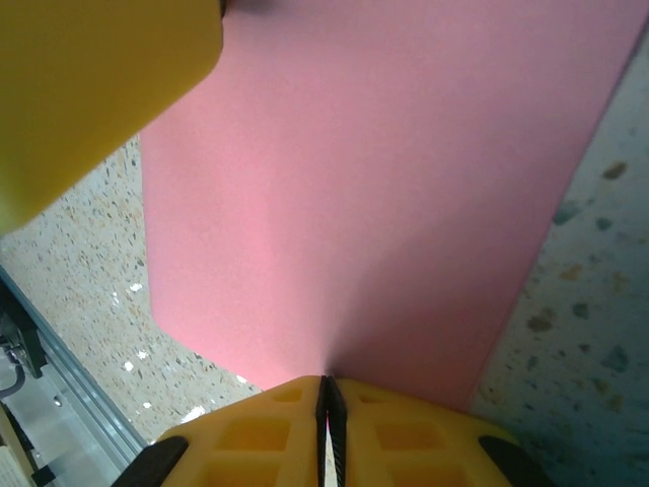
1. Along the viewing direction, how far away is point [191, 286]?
Approximately 118 mm
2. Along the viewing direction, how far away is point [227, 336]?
Approximately 114 mm
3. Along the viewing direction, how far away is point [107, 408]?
Approximately 249 mm
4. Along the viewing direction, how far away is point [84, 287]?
Approximately 189 mm
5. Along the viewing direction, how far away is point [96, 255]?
Approximately 161 mm
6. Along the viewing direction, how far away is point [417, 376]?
Approximately 74 mm
